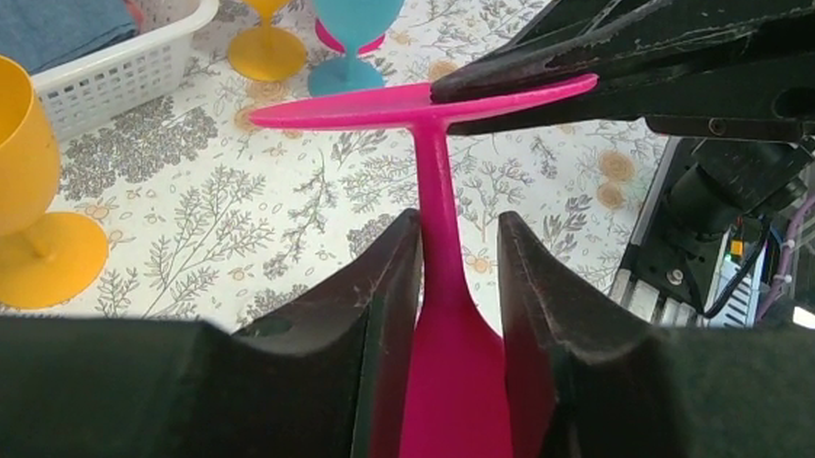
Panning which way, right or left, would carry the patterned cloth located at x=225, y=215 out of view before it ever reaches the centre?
right
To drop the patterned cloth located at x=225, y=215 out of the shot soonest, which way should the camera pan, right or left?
right
